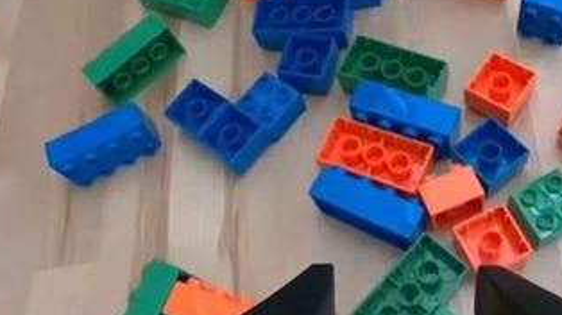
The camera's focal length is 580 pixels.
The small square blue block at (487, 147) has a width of 35 mm.
